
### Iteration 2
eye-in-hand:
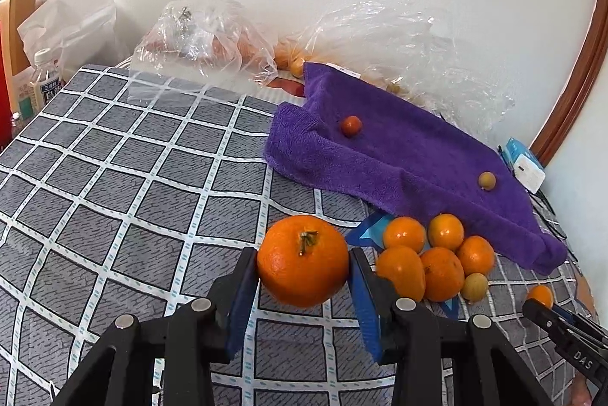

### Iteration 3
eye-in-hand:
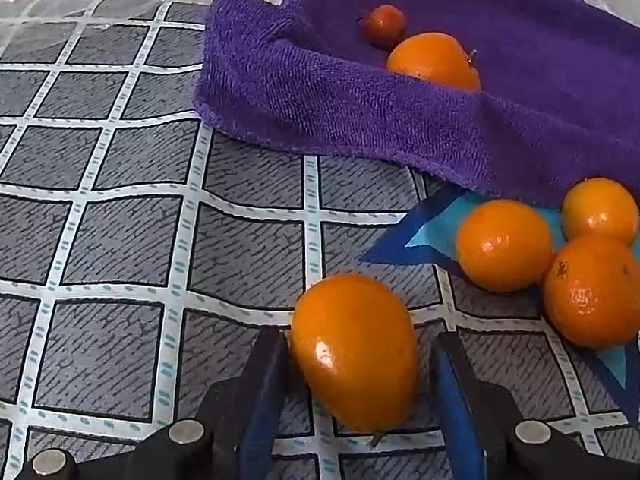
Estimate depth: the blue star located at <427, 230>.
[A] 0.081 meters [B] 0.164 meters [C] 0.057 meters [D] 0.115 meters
B
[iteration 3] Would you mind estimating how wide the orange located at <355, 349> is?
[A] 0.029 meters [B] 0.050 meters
A

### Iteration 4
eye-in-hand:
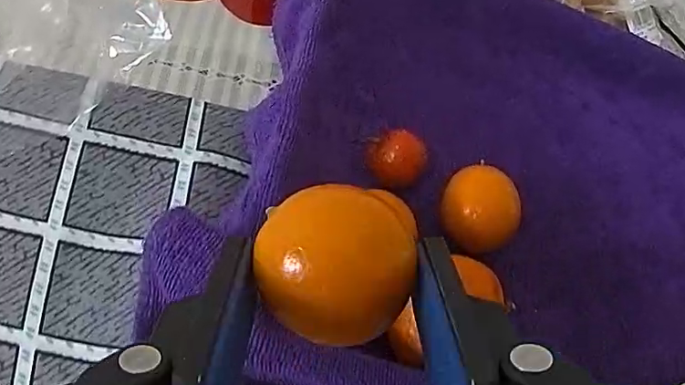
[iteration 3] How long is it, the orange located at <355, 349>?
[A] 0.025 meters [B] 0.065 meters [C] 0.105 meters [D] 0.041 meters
D
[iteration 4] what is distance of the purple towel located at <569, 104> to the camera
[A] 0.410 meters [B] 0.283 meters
B
